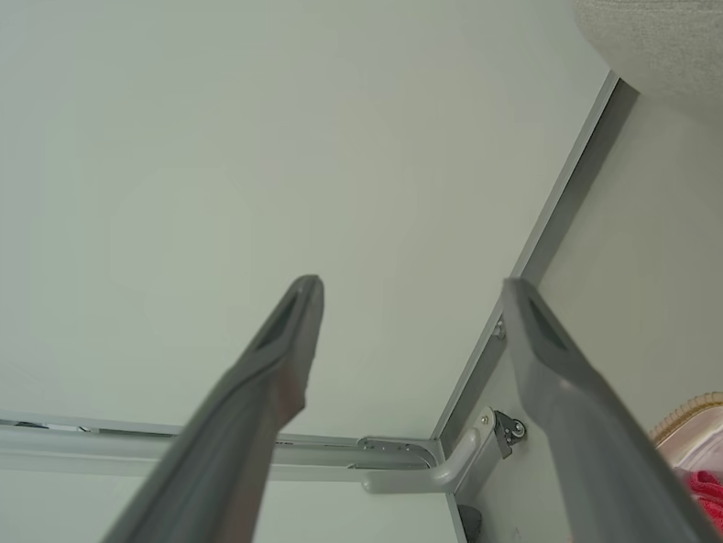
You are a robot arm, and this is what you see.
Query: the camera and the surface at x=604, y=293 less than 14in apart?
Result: No.
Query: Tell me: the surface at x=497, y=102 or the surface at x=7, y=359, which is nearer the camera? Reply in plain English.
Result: It looks like the surface at x=497, y=102 is nearer.
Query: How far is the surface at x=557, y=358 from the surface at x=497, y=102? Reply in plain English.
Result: About 23.4in apart.
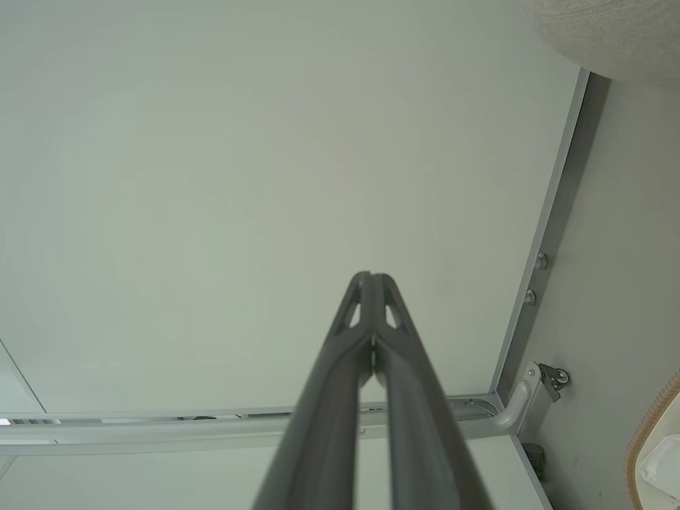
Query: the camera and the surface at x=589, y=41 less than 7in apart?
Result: No.
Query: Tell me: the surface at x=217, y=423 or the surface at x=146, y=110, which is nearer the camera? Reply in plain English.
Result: It looks like the surface at x=146, y=110 is nearer.
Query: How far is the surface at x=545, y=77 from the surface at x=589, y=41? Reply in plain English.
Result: About 14.4in apart.
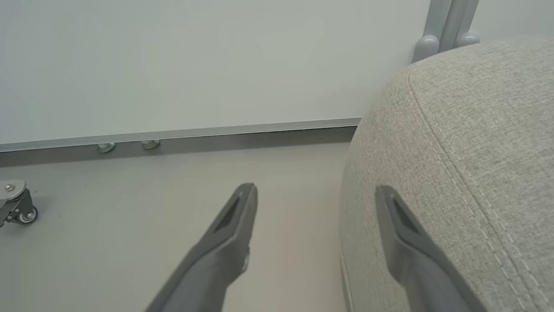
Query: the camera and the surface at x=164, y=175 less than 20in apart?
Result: No.
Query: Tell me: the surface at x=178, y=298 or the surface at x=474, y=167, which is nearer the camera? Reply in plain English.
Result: It looks like the surface at x=178, y=298 is nearer.
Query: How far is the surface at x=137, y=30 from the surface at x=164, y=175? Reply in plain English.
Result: About 11.0in apart.
